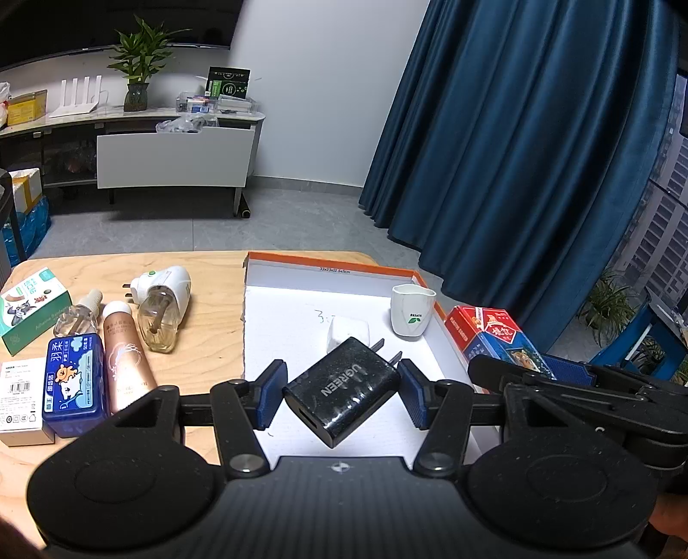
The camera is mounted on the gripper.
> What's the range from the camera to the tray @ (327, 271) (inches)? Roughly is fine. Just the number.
16
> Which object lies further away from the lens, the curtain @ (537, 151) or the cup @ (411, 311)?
curtain
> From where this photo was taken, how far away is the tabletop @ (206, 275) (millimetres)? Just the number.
376
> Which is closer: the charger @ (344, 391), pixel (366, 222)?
charger @ (344, 391)
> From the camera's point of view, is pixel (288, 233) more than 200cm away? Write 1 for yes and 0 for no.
0
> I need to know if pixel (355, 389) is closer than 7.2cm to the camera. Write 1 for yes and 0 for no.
0
